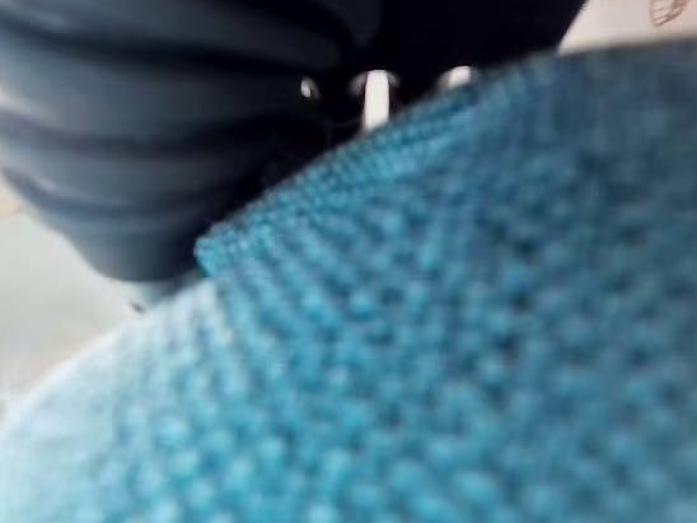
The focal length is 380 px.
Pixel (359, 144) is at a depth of 65 millimetres.
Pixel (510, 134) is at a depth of 61 millimetres.
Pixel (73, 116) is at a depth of 61 millimetres.
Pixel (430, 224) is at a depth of 56 millimetres.
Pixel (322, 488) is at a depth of 43 millimetres.
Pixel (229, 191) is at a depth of 75 millimetres.
